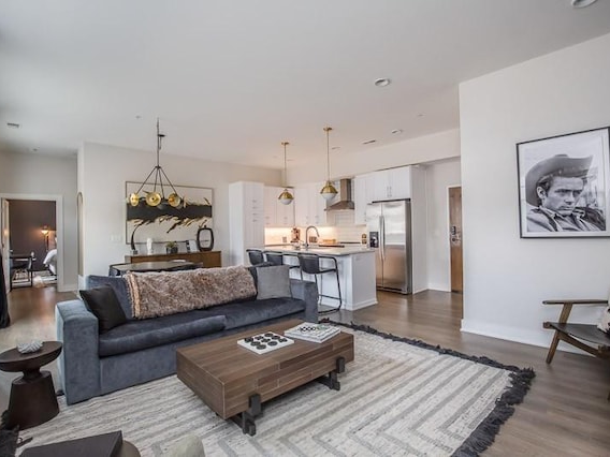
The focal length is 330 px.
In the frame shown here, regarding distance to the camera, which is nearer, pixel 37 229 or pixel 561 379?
pixel 561 379

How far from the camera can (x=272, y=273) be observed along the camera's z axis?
4.16 m

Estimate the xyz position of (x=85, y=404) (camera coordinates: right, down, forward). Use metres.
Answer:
(-1.62, 1.30, 2.51)

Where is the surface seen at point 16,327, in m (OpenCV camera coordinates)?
(-3.90, 1.35, 4.64)

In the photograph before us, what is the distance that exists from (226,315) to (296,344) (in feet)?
3.55

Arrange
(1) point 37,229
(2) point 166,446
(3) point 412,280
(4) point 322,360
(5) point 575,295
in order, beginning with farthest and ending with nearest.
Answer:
(1) point 37,229, (3) point 412,280, (5) point 575,295, (4) point 322,360, (2) point 166,446

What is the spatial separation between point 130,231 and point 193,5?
5.17m

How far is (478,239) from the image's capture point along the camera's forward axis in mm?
3865

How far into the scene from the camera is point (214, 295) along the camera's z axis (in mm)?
3675

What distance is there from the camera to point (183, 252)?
7.29 meters

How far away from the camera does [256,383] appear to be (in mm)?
2096

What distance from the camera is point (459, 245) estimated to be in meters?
6.41

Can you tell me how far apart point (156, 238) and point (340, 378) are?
18.1 feet

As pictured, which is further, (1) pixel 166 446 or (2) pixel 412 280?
(2) pixel 412 280

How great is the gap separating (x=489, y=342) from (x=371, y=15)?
3.41 metres

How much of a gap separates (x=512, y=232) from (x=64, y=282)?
8583mm

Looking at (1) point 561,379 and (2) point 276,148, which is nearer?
(1) point 561,379

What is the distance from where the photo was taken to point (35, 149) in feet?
22.5

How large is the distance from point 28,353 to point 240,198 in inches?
225

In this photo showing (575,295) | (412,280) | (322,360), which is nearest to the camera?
(322,360)

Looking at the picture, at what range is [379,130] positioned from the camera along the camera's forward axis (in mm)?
5777

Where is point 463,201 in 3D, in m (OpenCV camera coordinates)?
(1.92, -0.33, 3.98)

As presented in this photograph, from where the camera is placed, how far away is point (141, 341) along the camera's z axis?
2.78 m
